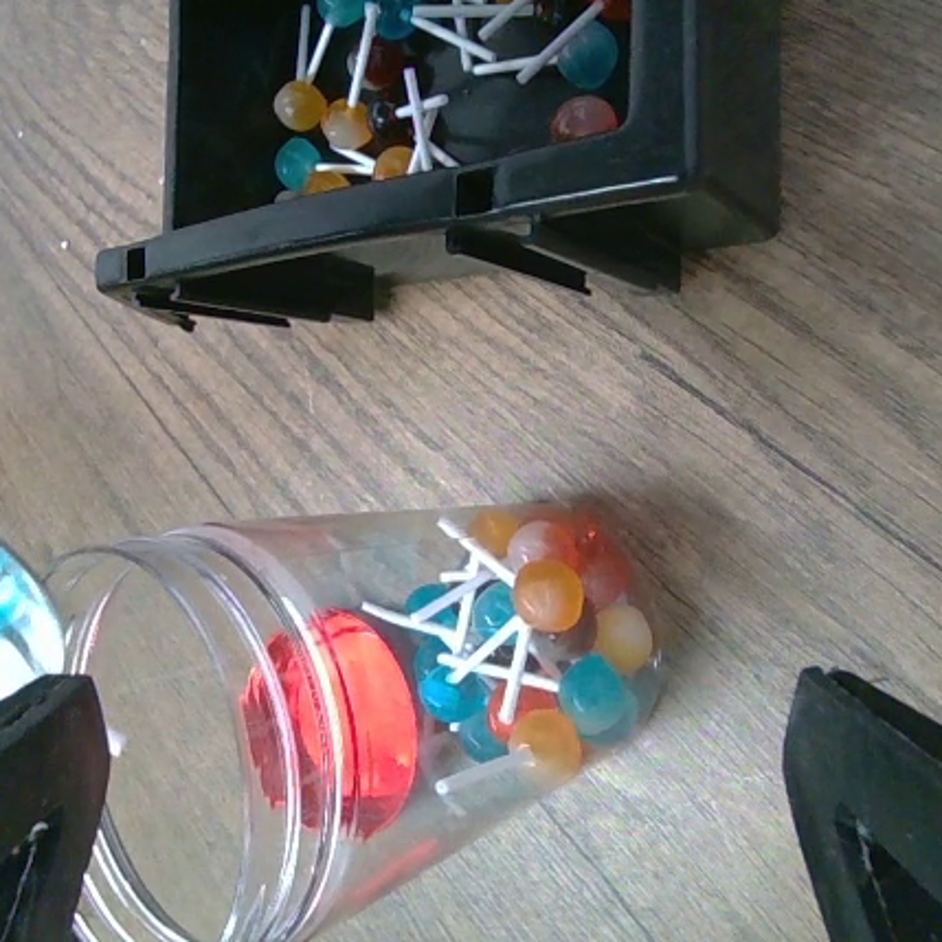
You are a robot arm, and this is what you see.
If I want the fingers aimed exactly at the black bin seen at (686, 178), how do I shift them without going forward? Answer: 3 cm right and 5 cm up
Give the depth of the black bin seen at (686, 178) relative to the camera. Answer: approximately 11 cm
